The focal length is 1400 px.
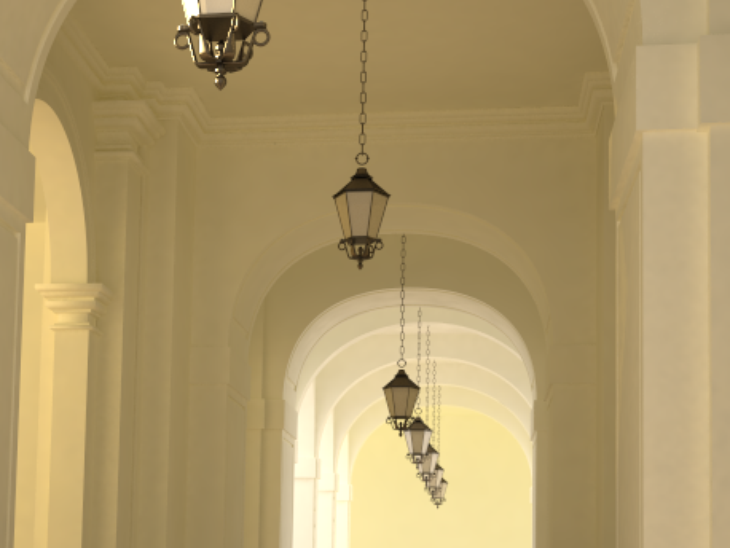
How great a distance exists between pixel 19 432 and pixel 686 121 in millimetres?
15170

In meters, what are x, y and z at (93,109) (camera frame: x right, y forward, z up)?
(-2.78, 14.43, 1.67)

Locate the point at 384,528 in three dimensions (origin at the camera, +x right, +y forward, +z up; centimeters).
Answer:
(62, 4146, -761)

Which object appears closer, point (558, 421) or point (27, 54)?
point (27, 54)

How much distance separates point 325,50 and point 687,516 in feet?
27.7

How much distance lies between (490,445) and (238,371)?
26.4 metres

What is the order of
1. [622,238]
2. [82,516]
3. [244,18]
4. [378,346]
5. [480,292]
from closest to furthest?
[244,18] → [622,238] → [82,516] → [480,292] → [378,346]

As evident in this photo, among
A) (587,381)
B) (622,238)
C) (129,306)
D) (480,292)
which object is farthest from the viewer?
(480,292)

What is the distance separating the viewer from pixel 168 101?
50.0ft

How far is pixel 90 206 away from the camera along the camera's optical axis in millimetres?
13982

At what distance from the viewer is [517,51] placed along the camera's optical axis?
14290 mm

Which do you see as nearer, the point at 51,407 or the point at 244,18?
the point at 244,18

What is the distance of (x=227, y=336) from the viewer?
51.8ft

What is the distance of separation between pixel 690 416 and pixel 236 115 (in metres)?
10.1

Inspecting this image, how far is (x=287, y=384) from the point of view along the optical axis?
67.4 ft

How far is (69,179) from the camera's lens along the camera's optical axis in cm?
1357

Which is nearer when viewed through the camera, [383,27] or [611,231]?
[383,27]

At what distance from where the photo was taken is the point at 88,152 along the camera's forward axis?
14222 mm

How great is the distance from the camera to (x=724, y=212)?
6884mm

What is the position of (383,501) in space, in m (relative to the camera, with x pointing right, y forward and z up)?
(0.56, 41.66, -6.82)

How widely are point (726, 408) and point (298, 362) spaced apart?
14.7 metres

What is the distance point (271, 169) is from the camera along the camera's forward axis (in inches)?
637

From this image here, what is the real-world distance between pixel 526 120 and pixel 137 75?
14.1 feet
